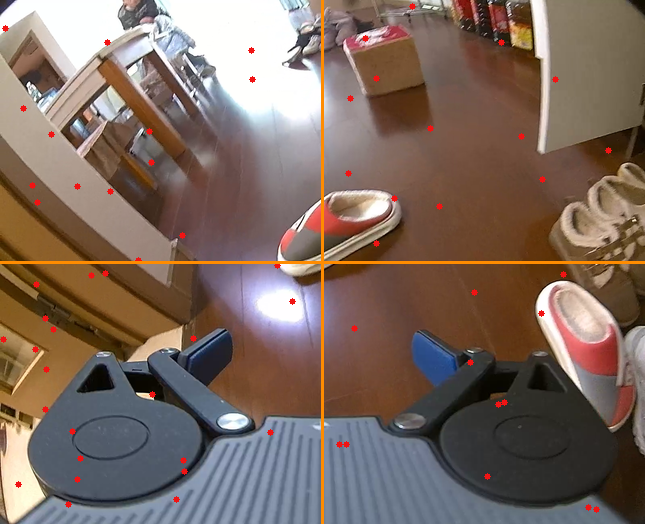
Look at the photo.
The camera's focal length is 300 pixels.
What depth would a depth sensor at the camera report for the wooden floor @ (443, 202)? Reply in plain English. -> Somewhere near 59.1 centimetres.
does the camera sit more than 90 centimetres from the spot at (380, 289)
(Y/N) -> N
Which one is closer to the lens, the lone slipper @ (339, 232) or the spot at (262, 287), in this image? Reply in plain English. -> The lone slipper @ (339, 232) is closer to the camera.
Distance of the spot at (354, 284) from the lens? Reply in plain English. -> It's 56.7 centimetres away.
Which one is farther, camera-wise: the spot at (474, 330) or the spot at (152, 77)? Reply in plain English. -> The spot at (152, 77) lies farther out.
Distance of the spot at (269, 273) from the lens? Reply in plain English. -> The camera is 65.9 centimetres from the spot at (269, 273).
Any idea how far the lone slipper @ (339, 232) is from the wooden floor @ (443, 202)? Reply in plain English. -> Straight line: 23.5 centimetres.
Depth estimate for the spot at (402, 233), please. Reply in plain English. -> 58.9 centimetres, roughly.
